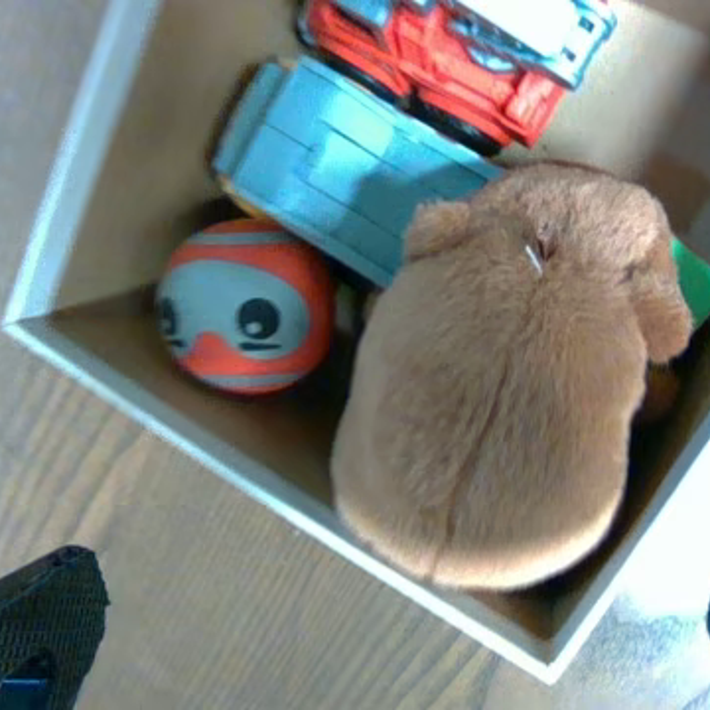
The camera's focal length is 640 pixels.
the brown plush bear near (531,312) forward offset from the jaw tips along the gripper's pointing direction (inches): 2
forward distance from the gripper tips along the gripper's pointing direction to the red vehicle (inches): 5
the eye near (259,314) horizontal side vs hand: left
